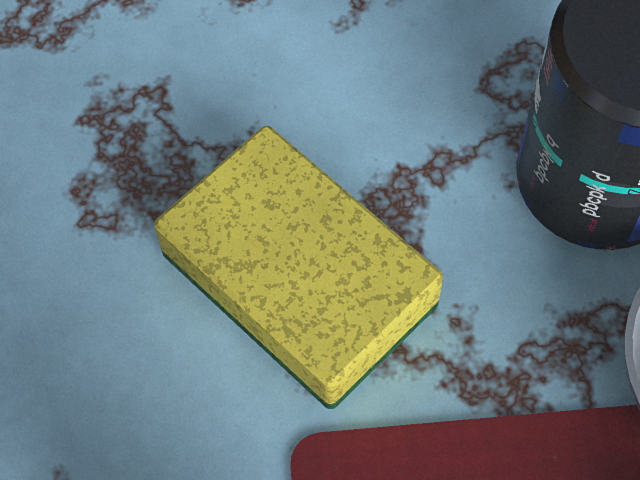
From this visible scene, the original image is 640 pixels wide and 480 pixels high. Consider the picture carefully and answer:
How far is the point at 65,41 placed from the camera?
23.83 inches

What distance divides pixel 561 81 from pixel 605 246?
104 millimetres

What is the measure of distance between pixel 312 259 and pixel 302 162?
0.148ft

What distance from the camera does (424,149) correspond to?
0.58m

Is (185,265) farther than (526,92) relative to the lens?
No

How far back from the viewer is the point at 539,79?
50.2 cm

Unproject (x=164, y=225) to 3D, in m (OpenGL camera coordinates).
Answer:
(-0.064, 0.006, -0.528)

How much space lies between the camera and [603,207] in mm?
516

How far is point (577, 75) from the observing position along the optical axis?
46.4cm

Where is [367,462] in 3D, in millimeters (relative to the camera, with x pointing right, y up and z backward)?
(19, -89, -513)

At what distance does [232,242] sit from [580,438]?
6.36 inches

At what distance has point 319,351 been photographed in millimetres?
503

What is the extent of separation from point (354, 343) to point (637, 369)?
0.11m

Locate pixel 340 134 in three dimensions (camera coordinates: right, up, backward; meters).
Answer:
(0.009, 0.048, -0.581)

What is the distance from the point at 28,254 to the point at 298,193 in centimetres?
12.3

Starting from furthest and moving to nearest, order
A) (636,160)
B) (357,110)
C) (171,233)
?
1. (357,110)
2. (171,233)
3. (636,160)

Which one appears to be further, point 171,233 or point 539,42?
point 539,42

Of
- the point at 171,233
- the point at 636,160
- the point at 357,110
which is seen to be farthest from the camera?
the point at 357,110

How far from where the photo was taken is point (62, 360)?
1.759 ft

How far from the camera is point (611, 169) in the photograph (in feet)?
1.60

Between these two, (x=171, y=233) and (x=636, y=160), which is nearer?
(x=636, y=160)

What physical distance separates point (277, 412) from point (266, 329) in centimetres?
3.9

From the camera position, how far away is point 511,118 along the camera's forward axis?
584 millimetres
